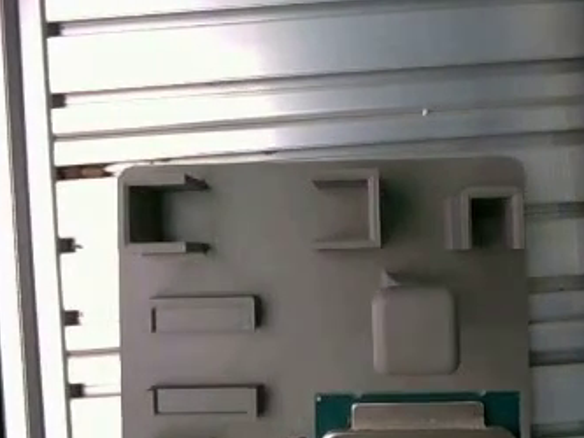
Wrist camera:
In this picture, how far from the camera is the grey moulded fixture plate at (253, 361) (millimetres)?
373 mm
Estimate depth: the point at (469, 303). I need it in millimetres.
362 mm
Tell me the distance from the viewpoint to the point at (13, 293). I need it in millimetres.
396 mm
